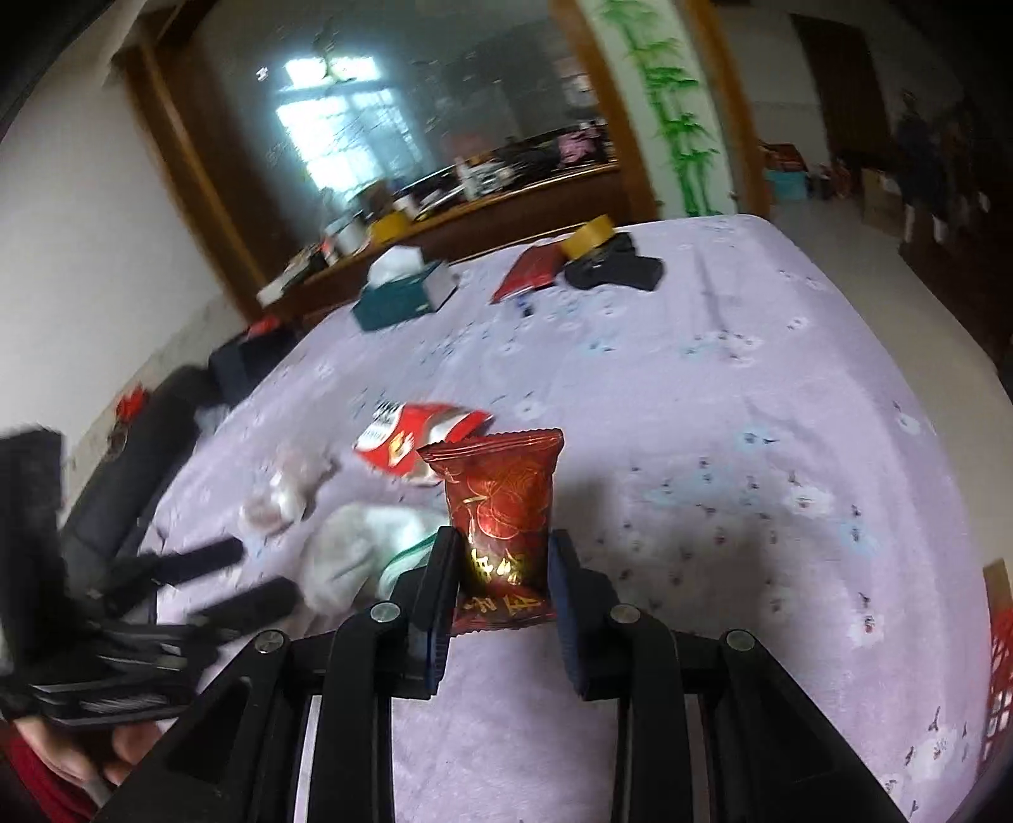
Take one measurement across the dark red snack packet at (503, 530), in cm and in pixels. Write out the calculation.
True size ~ 6.2 cm
Opposite edges: (489, 435), (517, 626)
Size in pixels = sqrt((517 - 489)**2 + (626 - 435)**2) = 193 px
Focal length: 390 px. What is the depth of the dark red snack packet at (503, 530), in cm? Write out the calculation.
Depth = focal length * true size / size in pixels = 390 * 6.2 / 193 = 12.5 cm
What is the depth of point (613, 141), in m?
0.57
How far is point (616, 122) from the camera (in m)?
0.54
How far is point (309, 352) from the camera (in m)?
0.65
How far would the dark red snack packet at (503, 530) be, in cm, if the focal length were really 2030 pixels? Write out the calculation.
Depth = focal length * true size / size in pixels = 2030 * 6.2 / 193 = 65.2 cm
